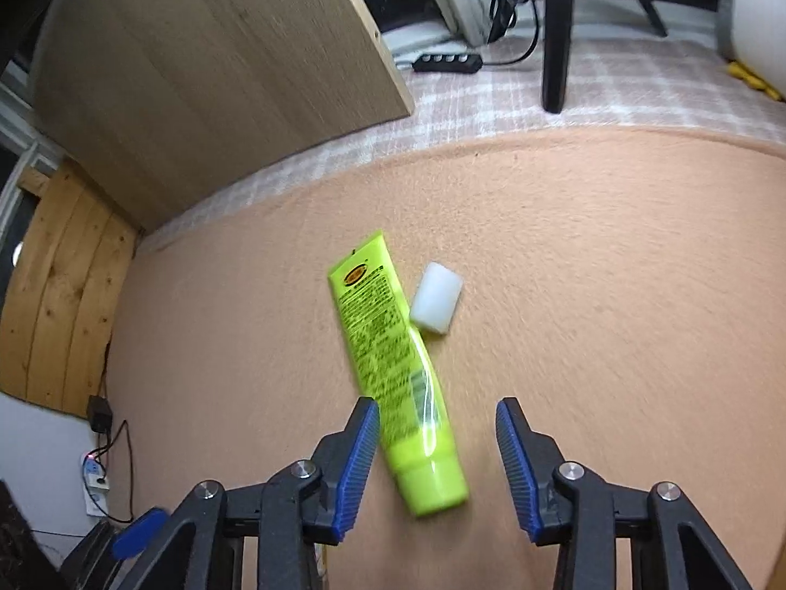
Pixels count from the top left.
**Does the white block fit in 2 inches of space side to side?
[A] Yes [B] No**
[A] Yes

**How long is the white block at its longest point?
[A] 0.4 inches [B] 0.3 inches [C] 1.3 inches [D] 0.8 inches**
[C] 1.3 inches

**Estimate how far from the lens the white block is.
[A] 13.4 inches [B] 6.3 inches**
[B] 6.3 inches

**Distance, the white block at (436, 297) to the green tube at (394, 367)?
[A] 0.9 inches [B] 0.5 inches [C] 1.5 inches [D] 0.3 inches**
[C] 1.5 inches

